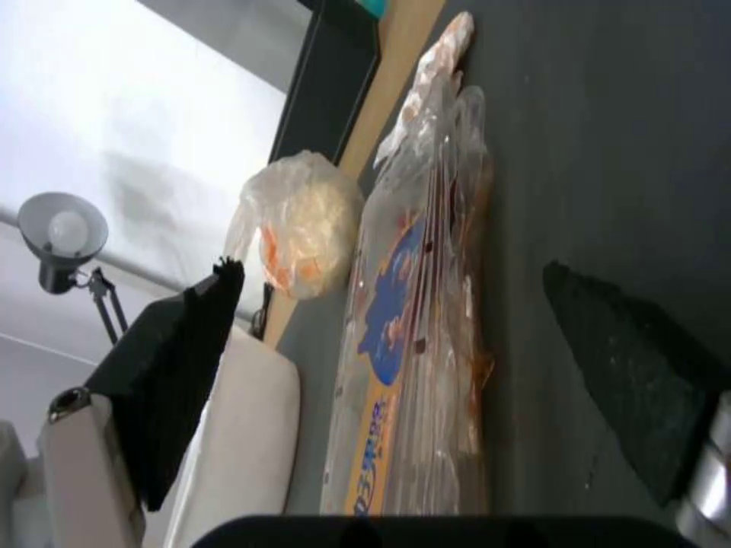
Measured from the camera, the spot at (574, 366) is 5.0in away.
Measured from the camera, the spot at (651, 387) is 3.2in away.
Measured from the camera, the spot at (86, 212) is 27.6in away.
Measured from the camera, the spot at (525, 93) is 7.4in away.
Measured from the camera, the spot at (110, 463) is 2.6in away.
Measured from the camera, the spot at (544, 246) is 6.0in away.
